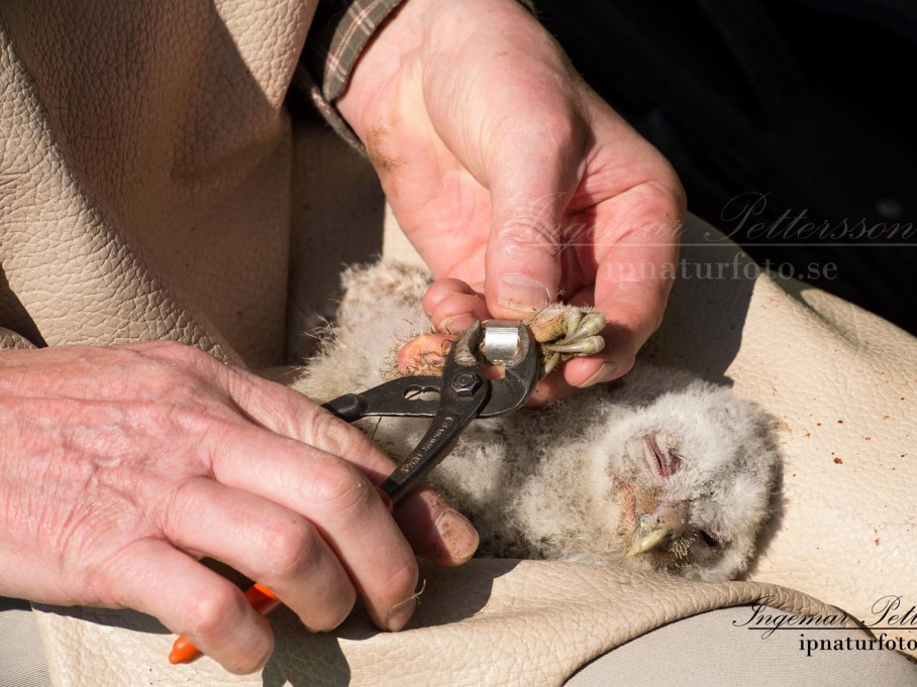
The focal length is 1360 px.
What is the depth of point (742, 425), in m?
0.503
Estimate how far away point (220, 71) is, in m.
0.538
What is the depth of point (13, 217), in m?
0.457
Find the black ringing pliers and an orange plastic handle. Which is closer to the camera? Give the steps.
Black ringing pliers: at (444, 423), depth ≈ 44.2 cm
Orange plastic handle: at (253, 598), depth ≈ 40.1 cm
Compare the depths: 40.1 < 44.2
Answer: orange plastic handle
